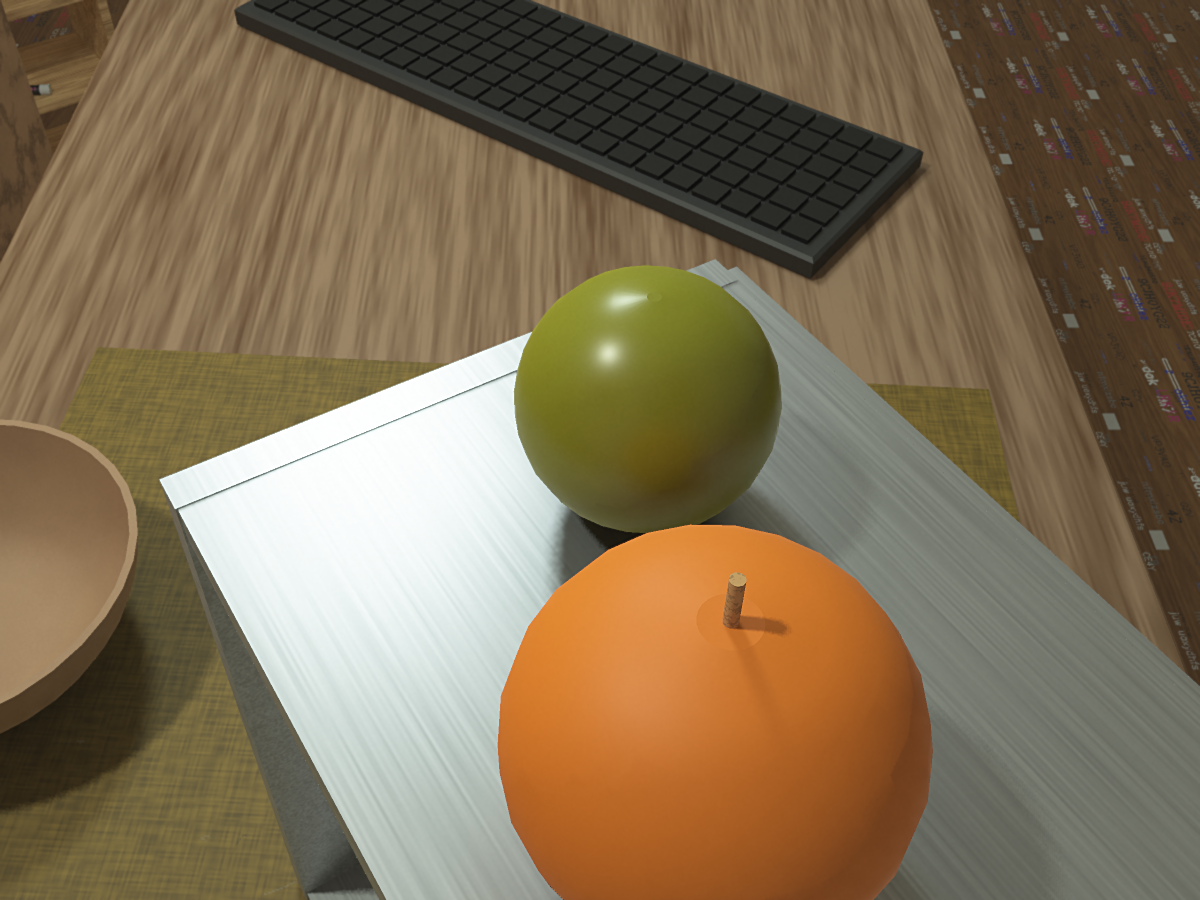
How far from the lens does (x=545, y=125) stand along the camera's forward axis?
29.19 inches

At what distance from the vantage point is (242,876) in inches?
17.47

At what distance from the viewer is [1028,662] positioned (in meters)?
0.262

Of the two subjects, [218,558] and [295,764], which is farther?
[295,764]

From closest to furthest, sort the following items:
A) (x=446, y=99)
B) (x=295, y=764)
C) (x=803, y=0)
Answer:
(x=295, y=764) < (x=446, y=99) < (x=803, y=0)

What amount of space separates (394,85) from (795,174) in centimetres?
25.5

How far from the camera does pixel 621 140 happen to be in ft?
2.416

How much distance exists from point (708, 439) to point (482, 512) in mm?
64

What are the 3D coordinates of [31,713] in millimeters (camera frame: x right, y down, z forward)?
(-200, 93, 450)

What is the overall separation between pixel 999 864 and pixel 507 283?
0.482 m

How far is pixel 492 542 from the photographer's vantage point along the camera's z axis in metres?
0.281

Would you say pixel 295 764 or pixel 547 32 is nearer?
pixel 295 764

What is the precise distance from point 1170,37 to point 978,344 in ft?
7.473

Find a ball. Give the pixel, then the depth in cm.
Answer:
(647, 399), 24.3 cm

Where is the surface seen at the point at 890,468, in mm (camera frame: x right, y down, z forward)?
(68, 4, 299)

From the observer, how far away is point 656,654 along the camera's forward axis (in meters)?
0.185

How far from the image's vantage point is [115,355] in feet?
2.045

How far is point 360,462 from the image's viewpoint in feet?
0.972
